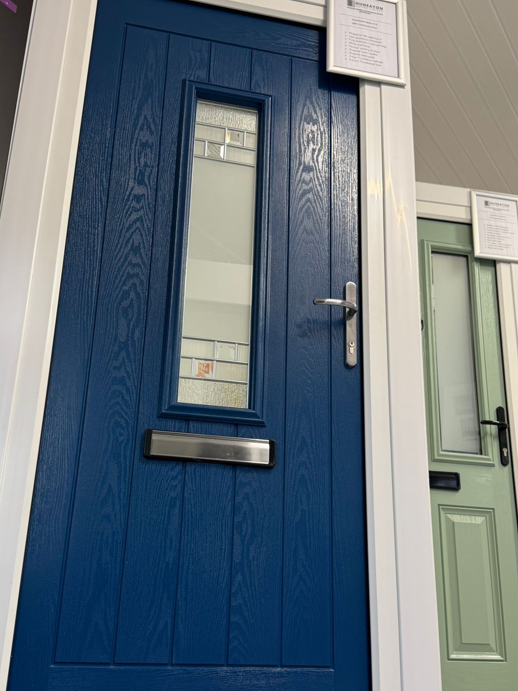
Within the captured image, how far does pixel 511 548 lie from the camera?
109 inches

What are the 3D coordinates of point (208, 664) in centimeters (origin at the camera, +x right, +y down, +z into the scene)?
(-12, 73, 159)

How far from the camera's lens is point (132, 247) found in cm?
189

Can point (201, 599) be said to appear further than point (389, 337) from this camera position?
No

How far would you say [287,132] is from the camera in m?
2.11

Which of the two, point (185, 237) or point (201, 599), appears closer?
point (201, 599)

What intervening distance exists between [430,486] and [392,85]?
151 cm

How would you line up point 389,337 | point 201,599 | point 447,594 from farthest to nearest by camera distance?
1. point 447,594
2. point 389,337
3. point 201,599

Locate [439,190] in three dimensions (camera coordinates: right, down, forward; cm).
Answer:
(81, -70, 324)

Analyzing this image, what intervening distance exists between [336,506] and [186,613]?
0.45 metres

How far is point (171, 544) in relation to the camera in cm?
167

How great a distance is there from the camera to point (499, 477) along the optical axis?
286cm

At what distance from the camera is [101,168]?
1.94 meters

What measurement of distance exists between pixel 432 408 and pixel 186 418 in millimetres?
1482

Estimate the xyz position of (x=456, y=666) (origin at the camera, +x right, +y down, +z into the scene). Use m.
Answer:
(0.74, 1.20, 2.57)

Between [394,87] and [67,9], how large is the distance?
3.18 feet

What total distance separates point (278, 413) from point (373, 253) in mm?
546

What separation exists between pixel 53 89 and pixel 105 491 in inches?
42.3

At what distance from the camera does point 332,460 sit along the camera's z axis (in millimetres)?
1816

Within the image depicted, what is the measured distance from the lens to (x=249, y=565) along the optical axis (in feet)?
5.54

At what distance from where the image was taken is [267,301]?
1930mm

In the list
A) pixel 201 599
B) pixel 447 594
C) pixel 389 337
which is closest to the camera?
pixel 201 599

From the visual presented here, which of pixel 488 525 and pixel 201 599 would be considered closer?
pixel 201 599
